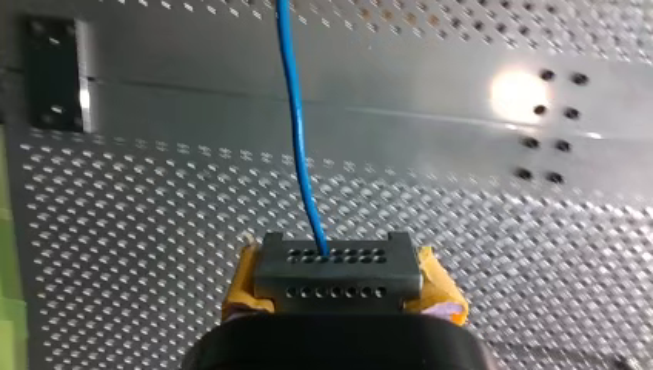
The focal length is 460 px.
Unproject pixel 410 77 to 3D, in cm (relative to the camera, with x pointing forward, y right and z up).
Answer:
(42.0, 7.4, 10.9)

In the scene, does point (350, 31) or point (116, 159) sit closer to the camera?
point (350, 31)

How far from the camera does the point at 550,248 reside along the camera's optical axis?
1.534 ft

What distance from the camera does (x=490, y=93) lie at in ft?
1.39

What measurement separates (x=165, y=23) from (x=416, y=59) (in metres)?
0.22

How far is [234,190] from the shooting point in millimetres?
458

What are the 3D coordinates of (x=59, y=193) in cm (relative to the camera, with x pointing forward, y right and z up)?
(46.2, -26.7, 0.5)

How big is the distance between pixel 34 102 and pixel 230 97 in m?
0.18

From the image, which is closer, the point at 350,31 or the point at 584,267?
the point at 350,31

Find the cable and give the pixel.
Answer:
(298, 131)

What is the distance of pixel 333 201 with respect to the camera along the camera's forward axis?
45.8 centimetres

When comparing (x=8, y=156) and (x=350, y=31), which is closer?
(x=350, y=31)

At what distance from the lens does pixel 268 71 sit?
16.58 inches

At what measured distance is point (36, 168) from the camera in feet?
1.49

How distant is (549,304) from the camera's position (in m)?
0.49

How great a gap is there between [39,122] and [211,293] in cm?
23.3

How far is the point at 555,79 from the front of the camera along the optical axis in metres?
0.42

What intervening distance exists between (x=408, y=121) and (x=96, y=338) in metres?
0.41
